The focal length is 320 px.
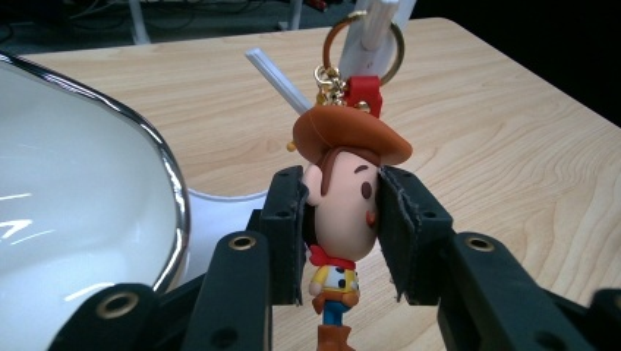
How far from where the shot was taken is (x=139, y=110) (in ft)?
0.859

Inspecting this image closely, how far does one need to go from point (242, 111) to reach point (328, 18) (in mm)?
2021

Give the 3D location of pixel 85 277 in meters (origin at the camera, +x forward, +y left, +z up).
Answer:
(0.157, 0.112, -0.050)

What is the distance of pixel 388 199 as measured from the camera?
0.308 ft

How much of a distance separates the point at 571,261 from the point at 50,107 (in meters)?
0.341

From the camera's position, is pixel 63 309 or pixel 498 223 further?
pixel 498 223

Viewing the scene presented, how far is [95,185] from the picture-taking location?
0.155 m

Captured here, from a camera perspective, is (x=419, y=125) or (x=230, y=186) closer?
(x=230, y=186)

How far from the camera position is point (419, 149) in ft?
0.962

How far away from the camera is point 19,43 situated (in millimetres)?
1342

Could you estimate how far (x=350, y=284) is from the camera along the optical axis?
0.090 meters

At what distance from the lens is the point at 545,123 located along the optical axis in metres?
0.367

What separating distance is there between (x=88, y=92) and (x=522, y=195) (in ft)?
1.050

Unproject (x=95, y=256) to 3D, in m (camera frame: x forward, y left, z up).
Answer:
(0.163, 0.111, -0.042)

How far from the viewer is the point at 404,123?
31.7cm

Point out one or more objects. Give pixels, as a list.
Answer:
- brown key ring (363, 46)

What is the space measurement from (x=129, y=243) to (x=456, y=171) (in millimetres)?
256
